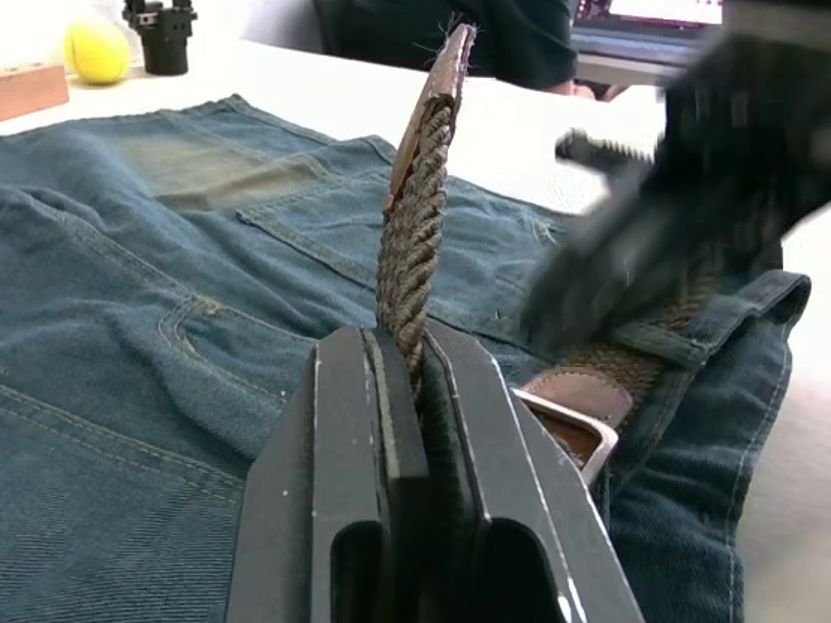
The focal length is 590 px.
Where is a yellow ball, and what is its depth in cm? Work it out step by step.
Position in the image: (98, 47)
Edges: (65, 53), (129, 53)
Span in the image = 129 - 65 = 64 px
True span ≈ 6.4 cm
Depth = focal length · true span / span in the image = 590 · 6.4 / 64 = 59.0 cm
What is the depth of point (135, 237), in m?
0.30
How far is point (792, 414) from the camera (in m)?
0.25
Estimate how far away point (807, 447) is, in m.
0.24
